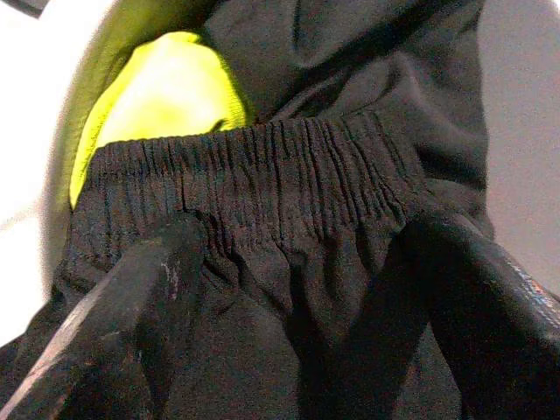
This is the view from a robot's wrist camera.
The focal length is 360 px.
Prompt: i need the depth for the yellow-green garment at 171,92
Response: 11.9 centimetres

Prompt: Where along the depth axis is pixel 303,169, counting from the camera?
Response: 10.8 centimetres

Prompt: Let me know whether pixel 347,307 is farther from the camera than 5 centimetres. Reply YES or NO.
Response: YES

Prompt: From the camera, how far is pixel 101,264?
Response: 9.9 centimetres

